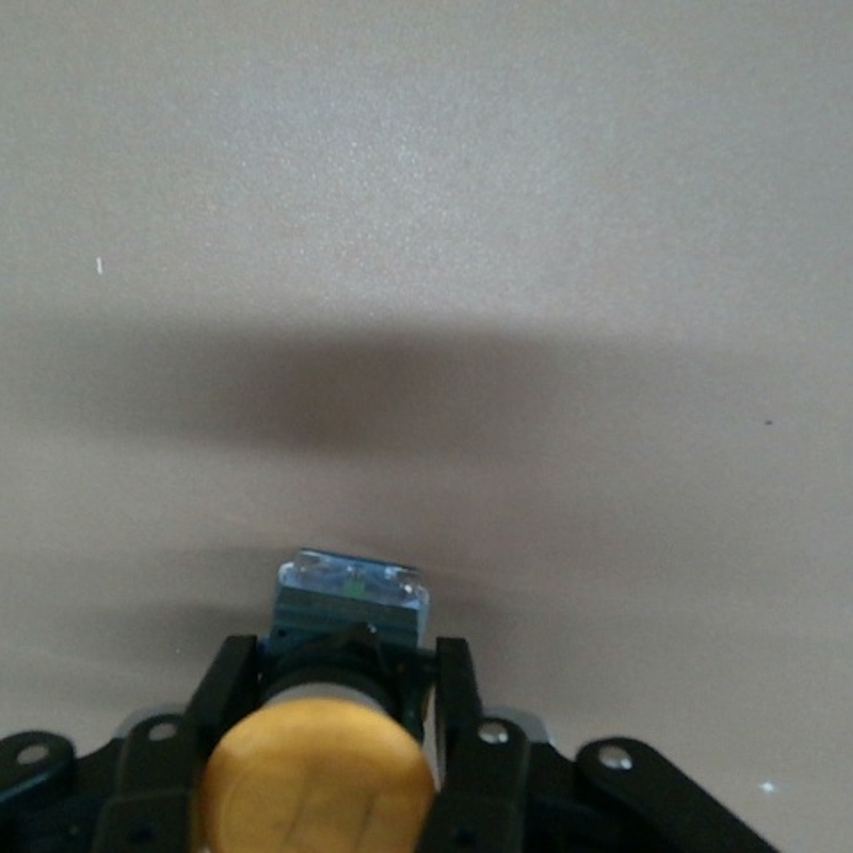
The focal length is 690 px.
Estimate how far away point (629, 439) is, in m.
0.17
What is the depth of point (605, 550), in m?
0.18
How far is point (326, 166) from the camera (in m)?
0.16
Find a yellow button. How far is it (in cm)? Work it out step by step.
Position in the image: (313, 773)
Edges: (205, 775), (430, 775)
Span in pixels = 430 - 205 = 225 px
Real span ≈ 3.6 cm
Depth = focal length · real span / span in pixels = 690 · 3.6 / 225 = 11.0 cm
